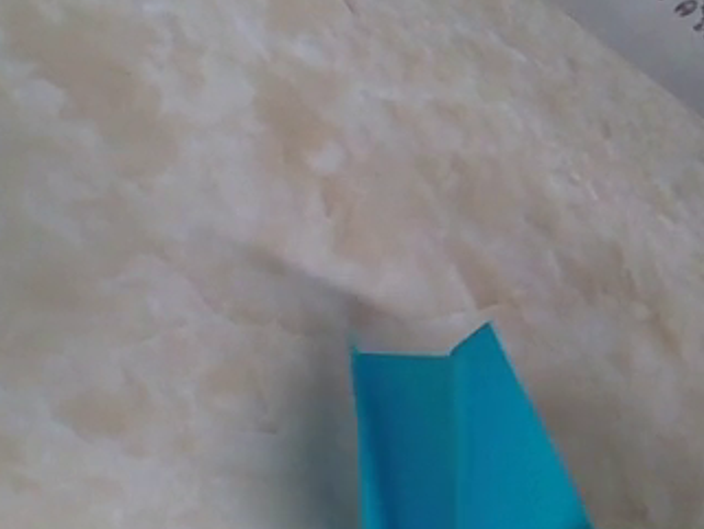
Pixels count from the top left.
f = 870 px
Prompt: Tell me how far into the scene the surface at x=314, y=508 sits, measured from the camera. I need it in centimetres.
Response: about 31.7cm

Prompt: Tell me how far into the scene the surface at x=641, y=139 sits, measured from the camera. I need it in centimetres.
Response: about 62.0cm

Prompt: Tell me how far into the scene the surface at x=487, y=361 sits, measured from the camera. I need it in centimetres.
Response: about 29.5cm

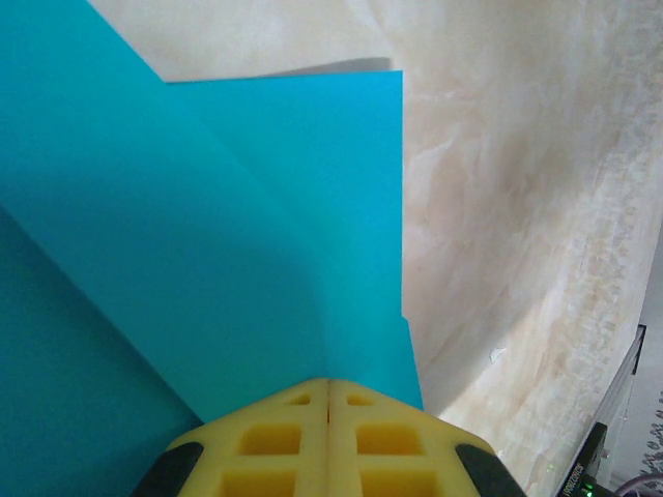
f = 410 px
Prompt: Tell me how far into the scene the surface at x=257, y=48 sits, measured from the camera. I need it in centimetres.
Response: about 6.5cm

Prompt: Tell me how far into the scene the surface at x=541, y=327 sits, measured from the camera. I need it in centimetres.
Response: about 21.1cm

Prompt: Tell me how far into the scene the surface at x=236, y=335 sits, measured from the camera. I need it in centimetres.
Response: about 7.0cm

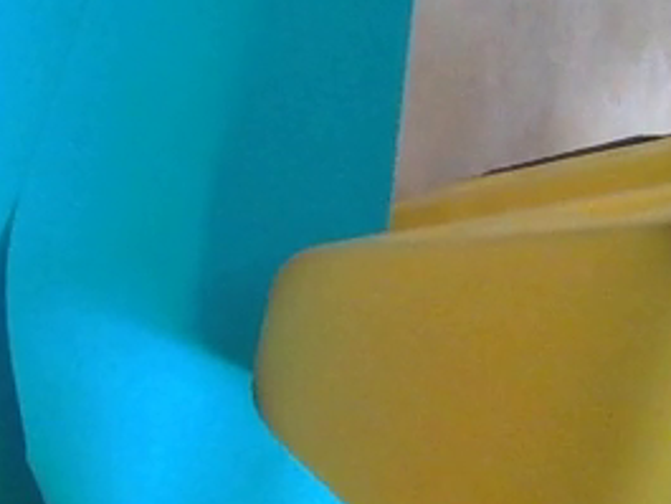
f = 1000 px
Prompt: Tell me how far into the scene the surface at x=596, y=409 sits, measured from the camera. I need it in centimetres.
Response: about 6.5cm

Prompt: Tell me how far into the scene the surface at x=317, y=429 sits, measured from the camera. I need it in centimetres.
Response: about 8.1cm

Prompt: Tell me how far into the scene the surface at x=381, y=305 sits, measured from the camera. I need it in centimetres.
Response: about 7.8cm

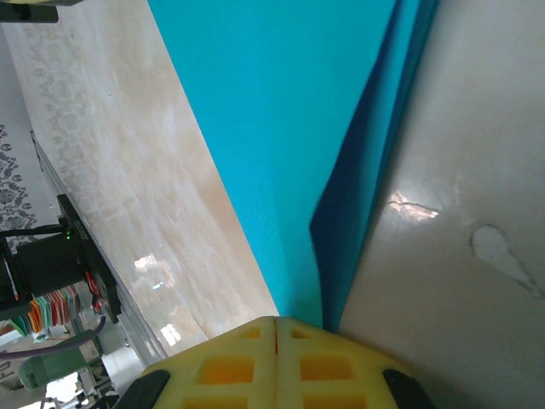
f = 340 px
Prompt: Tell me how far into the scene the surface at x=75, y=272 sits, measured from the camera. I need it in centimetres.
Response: about 38.1cm

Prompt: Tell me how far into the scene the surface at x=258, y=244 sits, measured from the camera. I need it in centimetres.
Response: about 8.7cm

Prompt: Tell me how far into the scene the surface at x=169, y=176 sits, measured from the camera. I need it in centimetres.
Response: about 13.9cm

